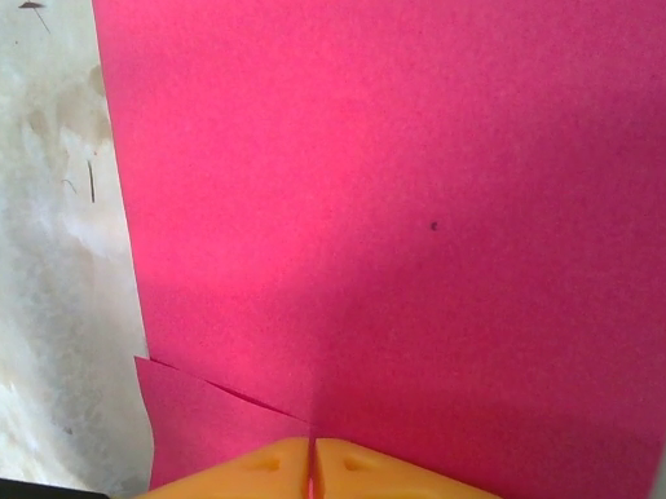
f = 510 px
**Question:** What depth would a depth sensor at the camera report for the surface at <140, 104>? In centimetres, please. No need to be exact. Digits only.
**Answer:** 10

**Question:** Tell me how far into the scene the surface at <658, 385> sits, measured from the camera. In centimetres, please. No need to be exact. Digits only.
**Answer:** 6

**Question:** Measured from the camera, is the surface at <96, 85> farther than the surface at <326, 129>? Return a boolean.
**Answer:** True

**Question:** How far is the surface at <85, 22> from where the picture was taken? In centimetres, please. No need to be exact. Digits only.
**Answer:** 11

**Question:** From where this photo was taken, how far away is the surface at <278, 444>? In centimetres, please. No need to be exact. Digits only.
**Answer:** 8

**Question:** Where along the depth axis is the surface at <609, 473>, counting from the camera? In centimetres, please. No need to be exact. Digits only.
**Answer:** 6

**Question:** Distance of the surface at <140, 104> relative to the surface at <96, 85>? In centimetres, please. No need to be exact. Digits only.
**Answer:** 2

